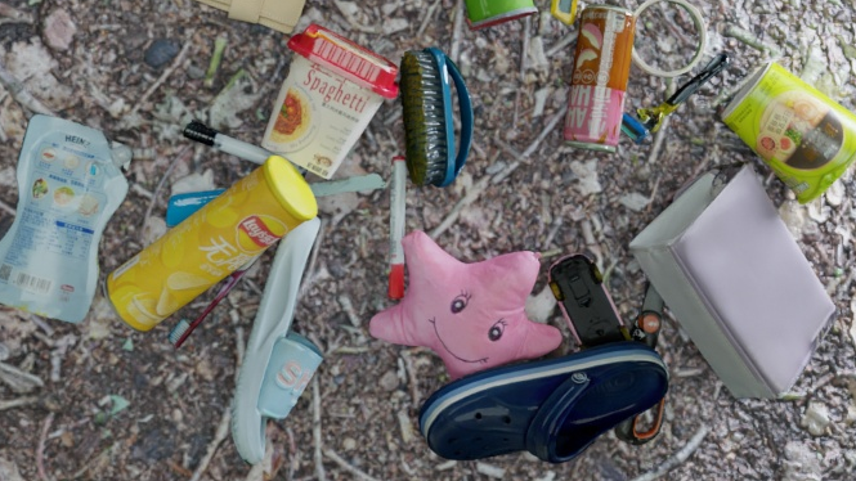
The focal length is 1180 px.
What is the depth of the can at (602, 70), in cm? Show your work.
Edges: (611, 5), (590, 150)
True size across the view: about 15.1 cm
Apparent size = sqrt((611 - 590)^2 + (150 - 5)^2) = 147 px
Depth = focal length * true size / apparent size = 1180 * 15.1 / 147 = 121.2 cm
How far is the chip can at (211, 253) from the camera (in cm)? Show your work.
Edges: (117, 312), (304, 179)
True size across the view: about 22.0 cm
Apparent size = sqrt((304 - 117)^2 + (312 - 179)^2) = 229 px
Depth = focal length * true size / apparent size = 1180 * 22.0 / 229 = 113.4 cm
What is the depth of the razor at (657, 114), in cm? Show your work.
Edges: (630, 138), (724, 52)
True size across the view: about 13.4 cm
Apparent size = sqrt((724 - 630)^2 + (138 - 52)^2) = 127 px
Depth = focal length * true size / apparent size = 1180 * 13.4 / 127 = 124.5 cm
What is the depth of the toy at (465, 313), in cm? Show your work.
Edges: (369, 332), (560, 332)
True size across the view: about 19.2 cm
Apparent size = 560 - 369 = 191 px
Depth = focal length * true size / apparent size = 1180 * 19.2 / 191 = 118.6 cm
